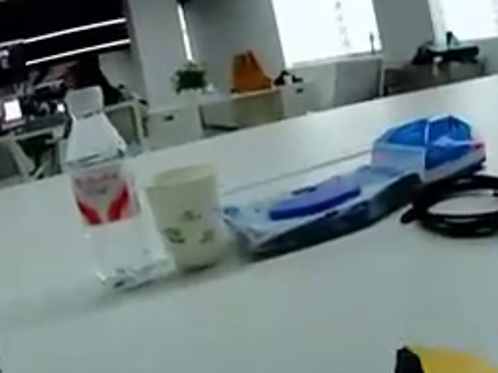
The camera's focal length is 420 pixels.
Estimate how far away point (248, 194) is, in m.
0.587
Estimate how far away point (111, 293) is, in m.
0.364
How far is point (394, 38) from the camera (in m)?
3.028
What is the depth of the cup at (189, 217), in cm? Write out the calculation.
Actual span ≈ 5.8 cm
Opposite edges: (157, 222), (219, 213)
Apparent span = √((219 − 157)² + (222 − 213)²) = 63 px
Distance = focal length × actual span ÷ apparent span = 420 × 5.8 ÷ 63 = 38.7 cm
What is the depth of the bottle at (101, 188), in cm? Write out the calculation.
Actual span ≈ 5.2 cm
Opposite edges: (76, 197), (132, 178)
Apparent span = √((132 − 76)² + (197 − 178)²) = 59 px
Distance = focal length × actual span ÷ apparent span = 420 × 5.2 ÷ 59 = 37.0 cm
